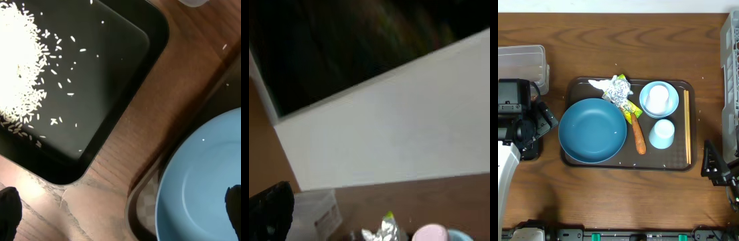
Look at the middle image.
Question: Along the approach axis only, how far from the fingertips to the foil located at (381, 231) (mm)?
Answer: around 228 mm

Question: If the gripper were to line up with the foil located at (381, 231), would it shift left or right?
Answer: left

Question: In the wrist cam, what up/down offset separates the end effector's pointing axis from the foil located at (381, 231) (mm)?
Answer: 311 mm down

